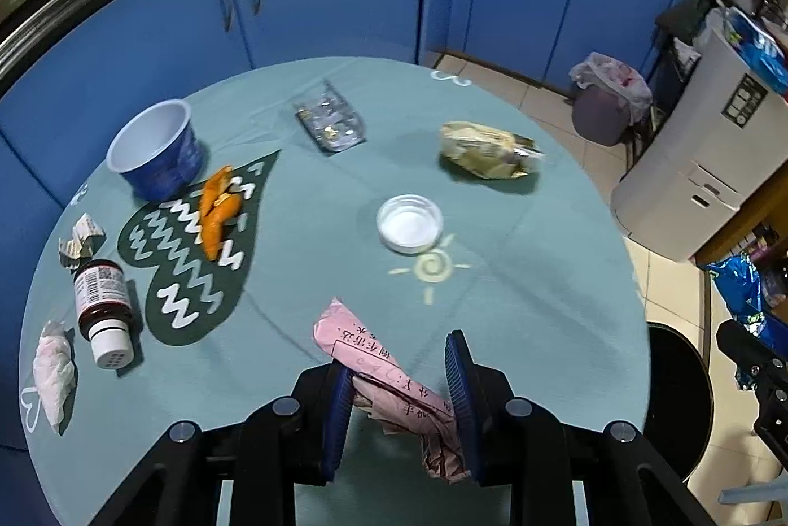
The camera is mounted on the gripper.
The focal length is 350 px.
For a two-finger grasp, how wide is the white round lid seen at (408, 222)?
4.2 cm
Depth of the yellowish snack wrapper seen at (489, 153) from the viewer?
22.4 cm
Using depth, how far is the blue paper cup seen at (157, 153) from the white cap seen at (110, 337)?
13.3 cm
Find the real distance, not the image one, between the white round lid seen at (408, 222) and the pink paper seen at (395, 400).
13.7 cm
